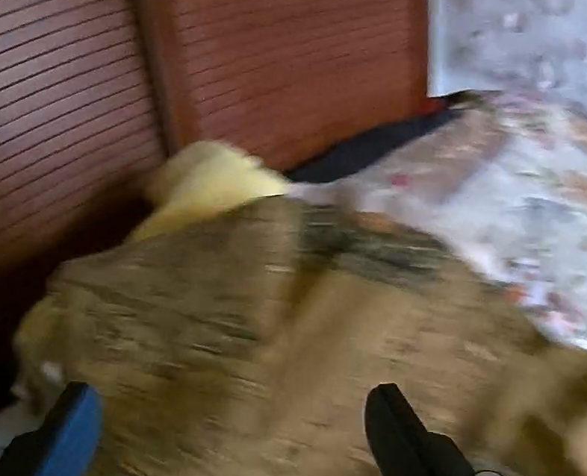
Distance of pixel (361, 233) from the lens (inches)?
12.5in.
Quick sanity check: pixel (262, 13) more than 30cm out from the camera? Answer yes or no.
Yes.
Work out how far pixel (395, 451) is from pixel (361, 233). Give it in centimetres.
22.5cm.
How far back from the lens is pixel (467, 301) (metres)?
0.296m.
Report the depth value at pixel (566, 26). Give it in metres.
1.485m.
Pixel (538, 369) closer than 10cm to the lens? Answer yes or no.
No.
